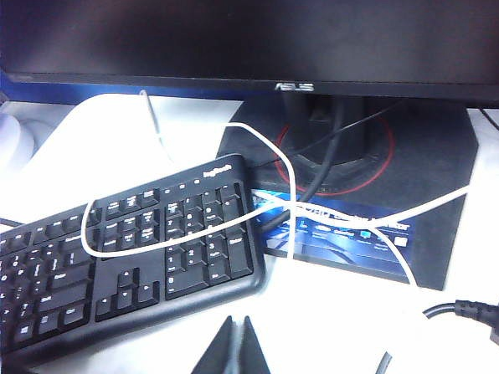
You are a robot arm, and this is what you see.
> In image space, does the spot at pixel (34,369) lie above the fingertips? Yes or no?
No
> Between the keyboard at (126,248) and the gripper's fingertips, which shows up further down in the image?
The gripper's fingertips
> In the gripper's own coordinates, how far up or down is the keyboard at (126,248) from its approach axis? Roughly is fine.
Down: 16 centimeters
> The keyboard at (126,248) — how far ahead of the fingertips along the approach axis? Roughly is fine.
19 centimeters
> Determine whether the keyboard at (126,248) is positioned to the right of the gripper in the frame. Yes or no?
No
